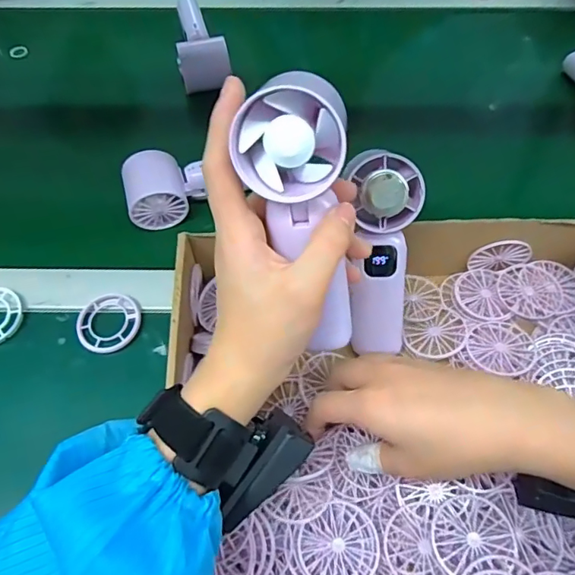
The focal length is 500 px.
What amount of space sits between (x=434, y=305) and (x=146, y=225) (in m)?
0.275

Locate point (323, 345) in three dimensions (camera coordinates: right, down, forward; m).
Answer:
(0.022, 0.034, 0.296)

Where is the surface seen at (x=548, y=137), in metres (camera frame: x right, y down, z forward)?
(0.373, -0.214, 0.701)

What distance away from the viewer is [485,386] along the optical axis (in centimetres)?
28.3

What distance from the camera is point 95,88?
3.911 feet

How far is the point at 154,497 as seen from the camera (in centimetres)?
23.7

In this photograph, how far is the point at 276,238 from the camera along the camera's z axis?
26.7 cm

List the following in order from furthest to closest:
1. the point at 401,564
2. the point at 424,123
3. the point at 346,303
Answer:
the point at 424,123, the point at 401,564, the point at 346,303

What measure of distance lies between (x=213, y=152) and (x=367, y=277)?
0.176 meters

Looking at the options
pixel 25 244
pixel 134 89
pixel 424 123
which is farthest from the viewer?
pixel 134 89

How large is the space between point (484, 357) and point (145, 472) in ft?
0.872

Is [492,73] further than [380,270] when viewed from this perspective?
Yes

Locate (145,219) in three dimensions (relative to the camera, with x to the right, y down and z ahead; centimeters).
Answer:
(-13.5, -6.5, 47.0)

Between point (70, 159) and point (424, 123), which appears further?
point (70, 159)

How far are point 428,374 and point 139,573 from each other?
18.4 cm

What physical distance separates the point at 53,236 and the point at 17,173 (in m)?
0.161

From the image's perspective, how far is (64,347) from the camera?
16.69 inches

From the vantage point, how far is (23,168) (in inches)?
44.13

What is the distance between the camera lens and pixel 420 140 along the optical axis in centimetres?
74.7

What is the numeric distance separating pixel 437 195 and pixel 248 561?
0.600 m

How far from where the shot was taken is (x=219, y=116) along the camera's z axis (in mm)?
232

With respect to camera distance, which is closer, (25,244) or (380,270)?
(380,270)

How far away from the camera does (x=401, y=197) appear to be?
34.0cm
